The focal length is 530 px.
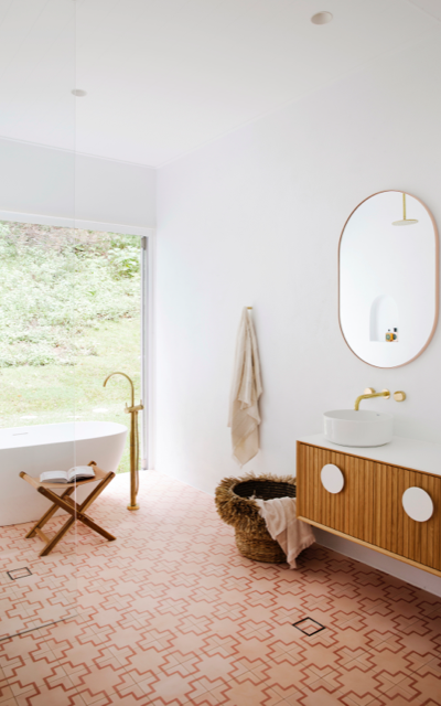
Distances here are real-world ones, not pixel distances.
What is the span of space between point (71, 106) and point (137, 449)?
2508 millimetres

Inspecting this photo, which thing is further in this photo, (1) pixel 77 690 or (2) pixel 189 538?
(2) pixel 189 538

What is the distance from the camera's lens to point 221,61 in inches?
111

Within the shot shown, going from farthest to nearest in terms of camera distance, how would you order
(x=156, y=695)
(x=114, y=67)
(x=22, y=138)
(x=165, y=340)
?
(x=165, y=340), (x=114, y=67), (x=22, y=138), (x=156, y=695)

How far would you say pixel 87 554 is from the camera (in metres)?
3.17

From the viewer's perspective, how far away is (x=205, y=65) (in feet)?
9.43

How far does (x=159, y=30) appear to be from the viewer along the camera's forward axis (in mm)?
2535

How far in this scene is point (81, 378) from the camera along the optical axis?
5316mm

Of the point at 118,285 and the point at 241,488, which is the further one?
the point at 118,285

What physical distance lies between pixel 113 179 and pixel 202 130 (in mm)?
1093

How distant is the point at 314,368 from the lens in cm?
326

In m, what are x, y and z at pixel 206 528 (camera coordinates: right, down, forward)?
(-0.09, 1.19, 3.57)

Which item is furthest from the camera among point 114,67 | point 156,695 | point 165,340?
point 165,340

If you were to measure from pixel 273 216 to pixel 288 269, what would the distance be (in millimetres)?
387

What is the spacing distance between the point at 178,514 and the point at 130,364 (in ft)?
6.28

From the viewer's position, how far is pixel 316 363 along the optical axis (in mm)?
3244

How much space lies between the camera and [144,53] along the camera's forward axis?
2.74 metres

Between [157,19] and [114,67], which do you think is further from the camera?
[114,67]

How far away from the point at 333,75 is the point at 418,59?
0.52 m

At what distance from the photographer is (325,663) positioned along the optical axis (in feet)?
7.04

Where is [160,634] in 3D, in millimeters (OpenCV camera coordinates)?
(-267, 1254, 2355)

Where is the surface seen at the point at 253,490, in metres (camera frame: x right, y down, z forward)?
(0.21, 0.89, 3.42)

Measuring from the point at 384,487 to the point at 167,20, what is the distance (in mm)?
2336
